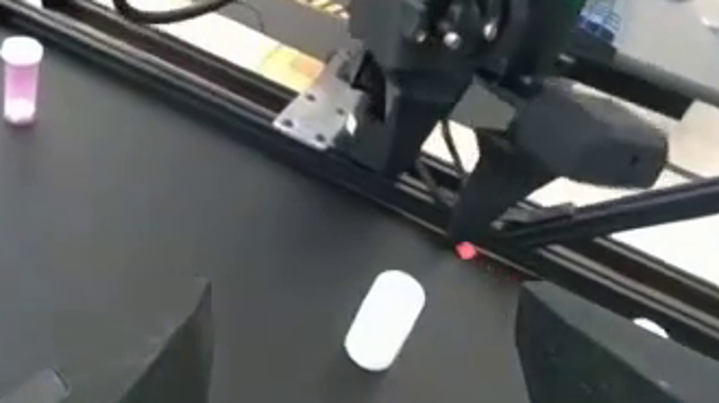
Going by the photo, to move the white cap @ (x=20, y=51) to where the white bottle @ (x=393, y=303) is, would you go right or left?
right
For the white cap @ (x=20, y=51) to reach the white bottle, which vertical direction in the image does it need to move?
down
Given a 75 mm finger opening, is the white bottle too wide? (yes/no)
no
